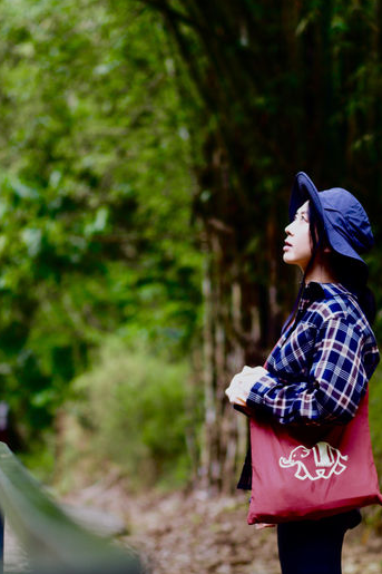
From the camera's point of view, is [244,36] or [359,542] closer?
[359,542]

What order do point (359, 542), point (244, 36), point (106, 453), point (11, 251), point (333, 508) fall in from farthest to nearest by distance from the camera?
1. point (106, 453)
2. point (11, 251)
3. point (244, 36)
4. point (359, 542)
5. point (333, 508)

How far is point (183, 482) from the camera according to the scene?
9.63 meters

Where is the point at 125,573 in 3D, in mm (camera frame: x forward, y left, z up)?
(897, 64, -280)

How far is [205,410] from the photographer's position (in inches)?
343

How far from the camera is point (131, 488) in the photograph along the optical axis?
10.6 meters

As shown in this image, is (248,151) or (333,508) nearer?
(333,508)

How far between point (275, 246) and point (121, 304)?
452 cm

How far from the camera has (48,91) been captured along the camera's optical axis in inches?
373

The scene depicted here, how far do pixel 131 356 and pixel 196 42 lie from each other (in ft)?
16.5

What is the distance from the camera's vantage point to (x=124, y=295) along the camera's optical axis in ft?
37.8

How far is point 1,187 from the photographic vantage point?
8.98 metres

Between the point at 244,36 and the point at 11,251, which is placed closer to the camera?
the point at 244,36

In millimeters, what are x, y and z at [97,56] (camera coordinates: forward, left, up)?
(9349, 916, 2248)

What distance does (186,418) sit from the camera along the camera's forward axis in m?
9.35

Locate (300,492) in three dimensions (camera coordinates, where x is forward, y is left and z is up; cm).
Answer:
(244, -29, -54)

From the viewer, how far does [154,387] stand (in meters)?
10.6

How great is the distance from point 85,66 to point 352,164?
3623 millimetres

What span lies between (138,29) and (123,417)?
436 cm

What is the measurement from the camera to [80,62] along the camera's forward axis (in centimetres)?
937

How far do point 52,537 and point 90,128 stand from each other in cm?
934

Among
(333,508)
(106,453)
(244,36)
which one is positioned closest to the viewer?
(333,508)

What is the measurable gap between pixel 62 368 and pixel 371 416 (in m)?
7.28
